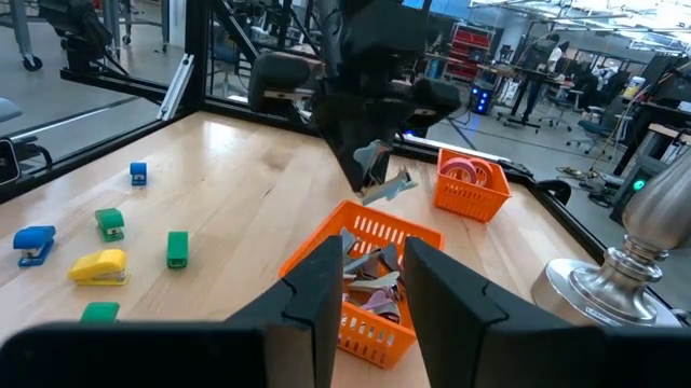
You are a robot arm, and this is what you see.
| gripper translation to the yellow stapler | Left by 20 centimeters / down by 10 centimeters / forward by 14 centimeters. |
